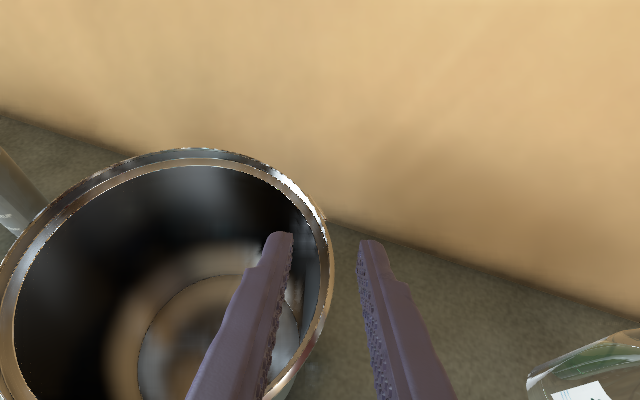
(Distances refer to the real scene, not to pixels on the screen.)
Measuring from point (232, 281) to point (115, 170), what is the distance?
18.9 cm

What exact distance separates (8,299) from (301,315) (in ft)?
0.708

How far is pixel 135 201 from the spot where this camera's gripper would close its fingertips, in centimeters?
17.9

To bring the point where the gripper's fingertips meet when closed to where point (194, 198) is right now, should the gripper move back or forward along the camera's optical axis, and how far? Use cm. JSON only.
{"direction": "forward", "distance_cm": 12.7}

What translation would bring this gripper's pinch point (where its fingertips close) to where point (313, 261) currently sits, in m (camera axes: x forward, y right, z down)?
(0.080, -0.007, 0.019)

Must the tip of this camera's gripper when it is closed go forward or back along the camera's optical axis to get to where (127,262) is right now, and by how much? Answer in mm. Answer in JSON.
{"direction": "forward", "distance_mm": 129}

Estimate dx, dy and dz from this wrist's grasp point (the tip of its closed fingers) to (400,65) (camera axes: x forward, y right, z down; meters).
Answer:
(0.109, 0.061, -0.131)

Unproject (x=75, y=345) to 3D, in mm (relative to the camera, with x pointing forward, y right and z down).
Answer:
(240, -169, 101)

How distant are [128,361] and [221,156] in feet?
0.694

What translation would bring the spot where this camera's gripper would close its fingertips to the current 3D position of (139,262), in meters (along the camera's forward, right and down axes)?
(0.142, -0.162, 0.031)

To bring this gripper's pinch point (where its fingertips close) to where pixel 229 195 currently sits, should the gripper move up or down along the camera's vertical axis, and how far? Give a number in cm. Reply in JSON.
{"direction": "up", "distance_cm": 2.9}

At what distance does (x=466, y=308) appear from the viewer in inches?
15.60

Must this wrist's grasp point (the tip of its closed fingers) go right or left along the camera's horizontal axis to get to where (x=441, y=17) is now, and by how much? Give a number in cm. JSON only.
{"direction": "right", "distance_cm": 8.2}

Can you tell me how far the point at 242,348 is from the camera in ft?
0.285

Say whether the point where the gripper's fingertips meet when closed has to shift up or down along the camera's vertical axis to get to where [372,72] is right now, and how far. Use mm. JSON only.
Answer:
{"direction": "up", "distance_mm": 130}

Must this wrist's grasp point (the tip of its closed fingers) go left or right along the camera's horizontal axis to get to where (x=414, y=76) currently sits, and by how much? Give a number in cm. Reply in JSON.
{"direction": "right", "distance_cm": 7.3}

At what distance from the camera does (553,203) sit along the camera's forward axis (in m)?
0.325

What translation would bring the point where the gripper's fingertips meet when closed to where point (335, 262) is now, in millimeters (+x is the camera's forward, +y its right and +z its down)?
(254, 16, 51)

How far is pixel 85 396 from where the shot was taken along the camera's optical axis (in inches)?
8.64

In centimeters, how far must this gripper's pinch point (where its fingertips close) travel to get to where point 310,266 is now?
9.6
